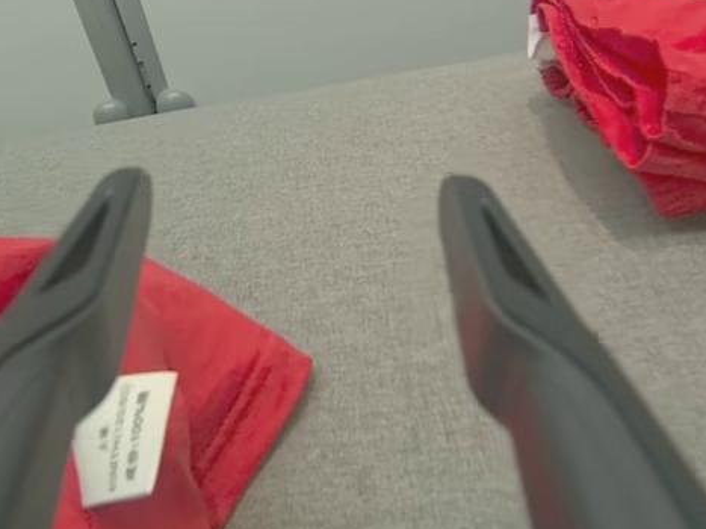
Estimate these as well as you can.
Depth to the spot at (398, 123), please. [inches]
15.0 in.
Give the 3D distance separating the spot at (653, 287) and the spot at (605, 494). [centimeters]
20.9 cm.
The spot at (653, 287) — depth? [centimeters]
26.2 cm.
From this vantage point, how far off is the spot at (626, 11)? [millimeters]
319 mm.
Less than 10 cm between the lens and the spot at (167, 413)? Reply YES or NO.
NO.
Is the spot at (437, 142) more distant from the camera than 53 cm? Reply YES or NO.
NO.
